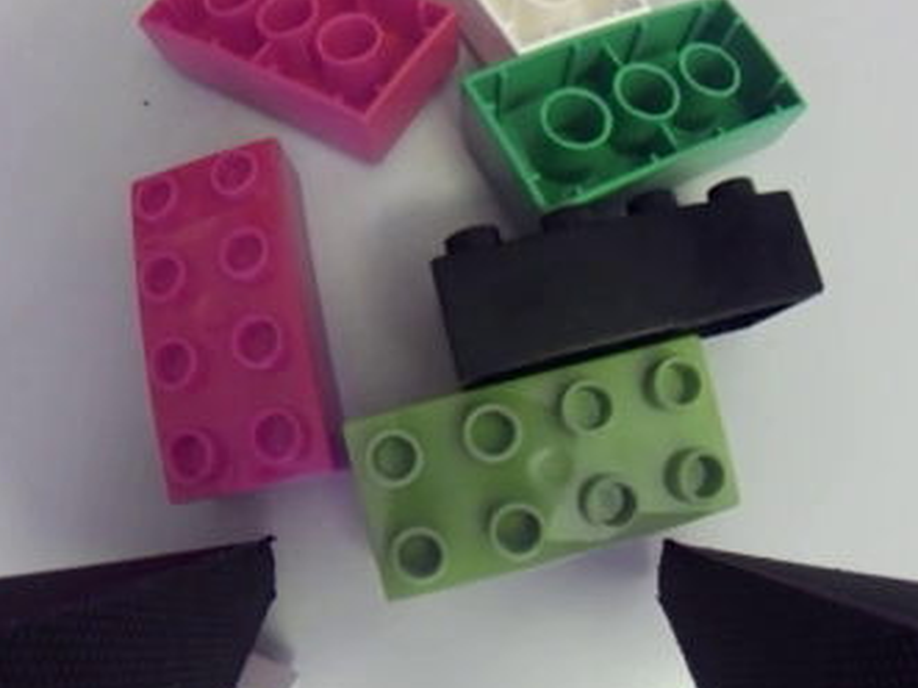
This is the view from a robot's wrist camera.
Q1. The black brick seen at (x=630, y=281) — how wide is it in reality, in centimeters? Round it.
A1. 2

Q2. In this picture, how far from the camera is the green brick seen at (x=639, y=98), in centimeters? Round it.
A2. 11

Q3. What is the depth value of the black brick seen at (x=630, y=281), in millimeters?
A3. 94

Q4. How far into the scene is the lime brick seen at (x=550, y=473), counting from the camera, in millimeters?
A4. 101

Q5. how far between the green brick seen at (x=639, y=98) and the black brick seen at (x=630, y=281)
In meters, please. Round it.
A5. 0.04

